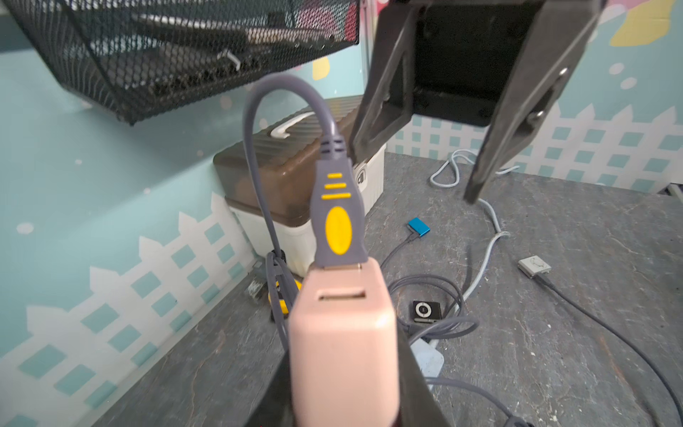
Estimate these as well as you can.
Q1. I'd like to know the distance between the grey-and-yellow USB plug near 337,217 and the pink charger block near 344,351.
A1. About 3.6 centimeters.

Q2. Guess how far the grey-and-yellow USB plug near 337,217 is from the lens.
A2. About 7.7 centimeters.

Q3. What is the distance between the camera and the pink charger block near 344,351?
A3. About 5.3 centimeters.

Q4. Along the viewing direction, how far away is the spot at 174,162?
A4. About 37.3 centimeters.

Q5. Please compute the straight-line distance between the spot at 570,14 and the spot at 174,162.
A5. About 45.3 centimeters.

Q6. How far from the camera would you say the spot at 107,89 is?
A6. About 17.5 centimeters.

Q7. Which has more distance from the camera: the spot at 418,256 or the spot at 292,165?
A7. The spot at 418,256.

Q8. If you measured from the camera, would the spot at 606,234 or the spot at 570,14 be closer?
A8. The spot at 570,14.

